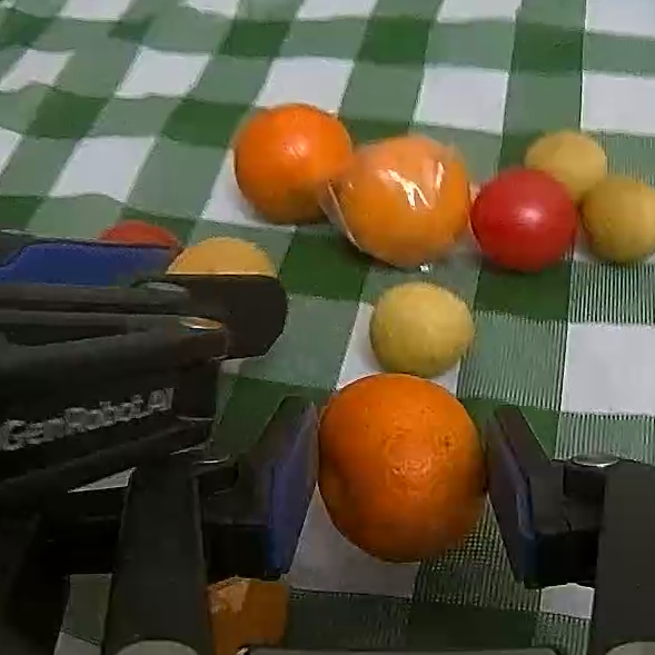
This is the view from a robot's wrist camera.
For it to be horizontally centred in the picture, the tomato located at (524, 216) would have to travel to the left.
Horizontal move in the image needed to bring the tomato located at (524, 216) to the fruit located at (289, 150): left.
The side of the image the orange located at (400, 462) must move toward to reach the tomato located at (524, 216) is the right.
